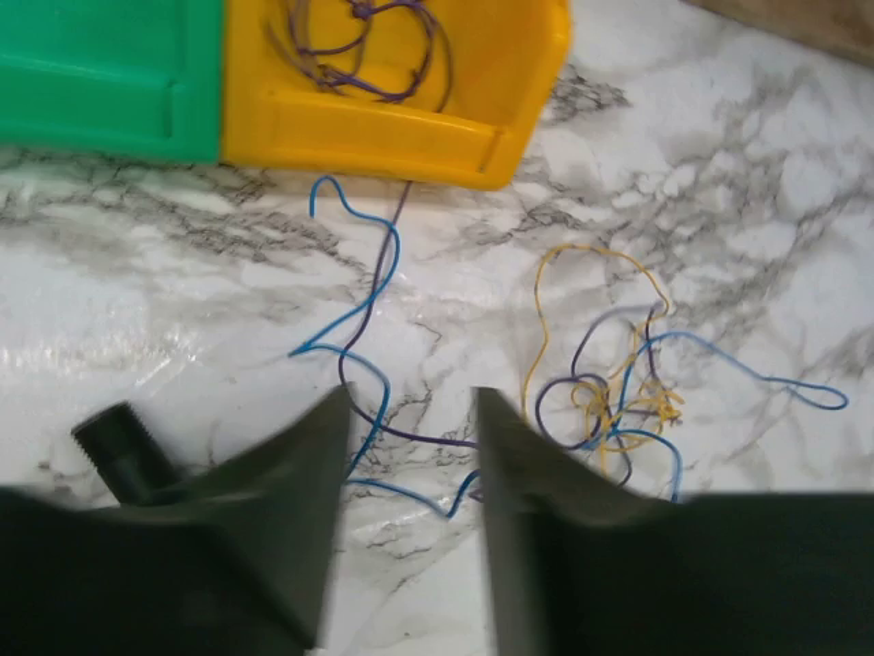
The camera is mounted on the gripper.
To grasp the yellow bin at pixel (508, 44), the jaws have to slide right.
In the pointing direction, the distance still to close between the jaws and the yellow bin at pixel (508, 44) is 0.15 m.
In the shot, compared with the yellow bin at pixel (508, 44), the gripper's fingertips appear lower.
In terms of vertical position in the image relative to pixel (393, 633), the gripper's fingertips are further up.
